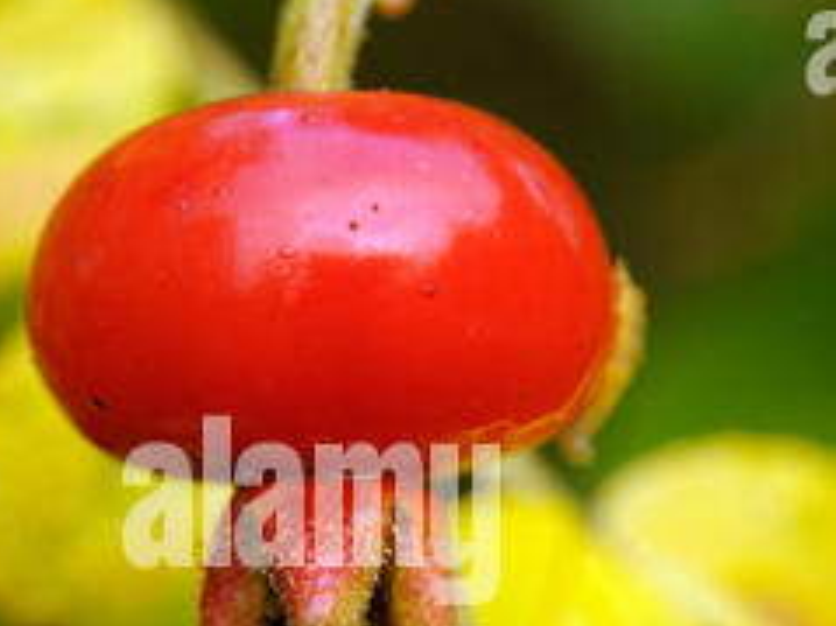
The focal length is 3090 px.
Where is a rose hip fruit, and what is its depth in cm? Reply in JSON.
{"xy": [323, 281], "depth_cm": 11.8}
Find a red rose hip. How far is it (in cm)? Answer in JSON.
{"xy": [344, 354], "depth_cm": 11.8}
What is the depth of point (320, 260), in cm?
11.8
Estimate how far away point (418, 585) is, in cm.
12.4
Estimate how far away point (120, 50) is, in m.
0.18
